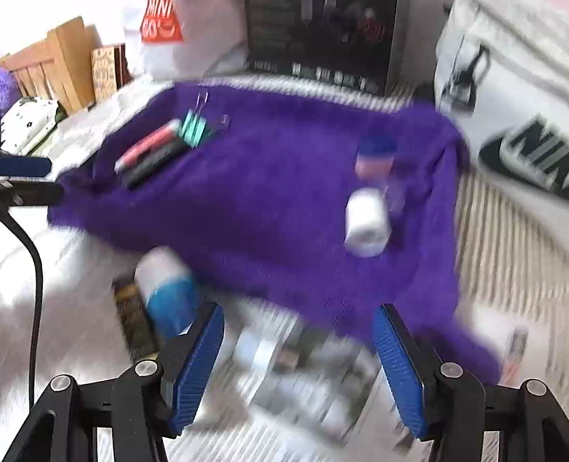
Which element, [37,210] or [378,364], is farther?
[37,210]

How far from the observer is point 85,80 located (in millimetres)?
712

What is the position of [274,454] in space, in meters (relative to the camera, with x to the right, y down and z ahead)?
(-0.007, 0.122, 0.136)

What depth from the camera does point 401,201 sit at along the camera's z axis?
231 millimetres

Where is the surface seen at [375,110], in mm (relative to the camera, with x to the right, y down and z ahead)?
(89, -119, 278)

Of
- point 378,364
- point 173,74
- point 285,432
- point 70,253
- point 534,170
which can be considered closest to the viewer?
point 285,432

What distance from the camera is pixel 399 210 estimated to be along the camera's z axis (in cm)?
23.0

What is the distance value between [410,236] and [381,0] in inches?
10.58

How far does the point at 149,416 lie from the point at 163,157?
267mm

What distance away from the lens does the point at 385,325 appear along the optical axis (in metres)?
0.099

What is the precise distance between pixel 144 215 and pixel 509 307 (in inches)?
11.93

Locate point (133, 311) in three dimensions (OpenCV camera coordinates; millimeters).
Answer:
(-102, 54, 185)

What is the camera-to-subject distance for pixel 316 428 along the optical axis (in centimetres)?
14.5

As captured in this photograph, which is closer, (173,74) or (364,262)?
(364,262)

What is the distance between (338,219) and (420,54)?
0.311m

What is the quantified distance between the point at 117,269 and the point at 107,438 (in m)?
0.131

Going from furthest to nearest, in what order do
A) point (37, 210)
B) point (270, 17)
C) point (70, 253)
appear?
1. point (270, 17)
2. point (37, 210)
3. point (70, 253)

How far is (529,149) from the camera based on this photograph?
0.191m

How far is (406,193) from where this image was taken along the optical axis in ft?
0.788

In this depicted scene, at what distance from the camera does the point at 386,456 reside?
13.0 cm

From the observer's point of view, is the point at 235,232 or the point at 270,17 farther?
the point at 270,17

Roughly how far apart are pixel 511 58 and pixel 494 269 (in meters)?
0.185

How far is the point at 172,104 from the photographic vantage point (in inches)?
13.33
